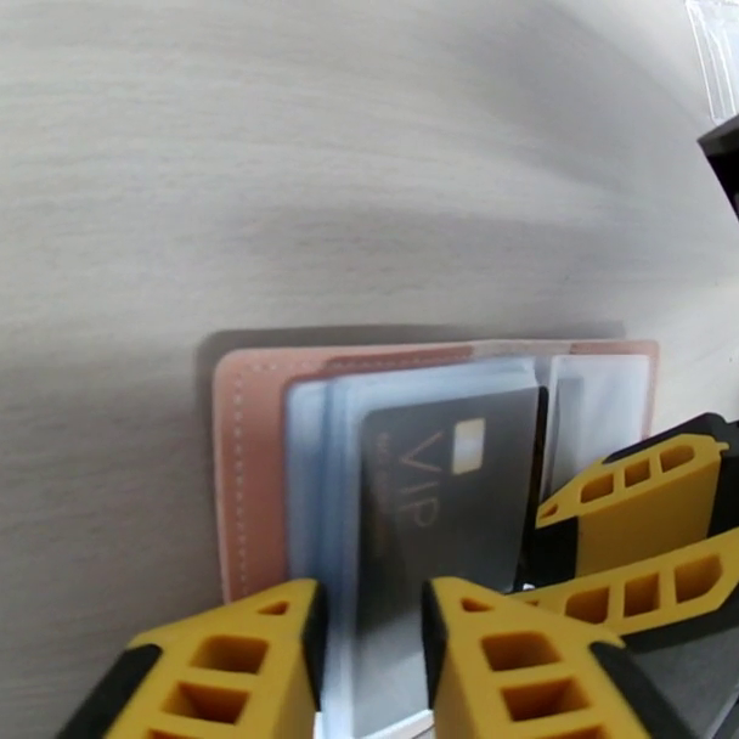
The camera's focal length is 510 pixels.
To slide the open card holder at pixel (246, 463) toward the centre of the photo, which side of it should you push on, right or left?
left
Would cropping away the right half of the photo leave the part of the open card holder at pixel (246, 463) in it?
yes
